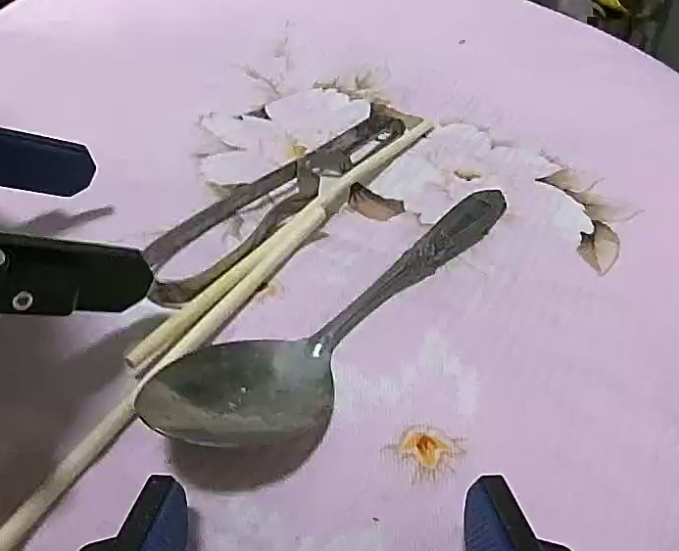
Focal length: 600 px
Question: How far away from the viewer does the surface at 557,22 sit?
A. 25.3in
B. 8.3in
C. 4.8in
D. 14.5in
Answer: D

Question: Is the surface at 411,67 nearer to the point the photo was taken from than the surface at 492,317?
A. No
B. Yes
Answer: A

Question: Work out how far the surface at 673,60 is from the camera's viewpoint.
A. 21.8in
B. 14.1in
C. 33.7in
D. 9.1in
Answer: C

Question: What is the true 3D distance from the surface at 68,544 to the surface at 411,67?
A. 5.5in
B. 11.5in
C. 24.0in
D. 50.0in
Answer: B

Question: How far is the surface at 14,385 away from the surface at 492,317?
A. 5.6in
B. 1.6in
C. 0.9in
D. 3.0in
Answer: A

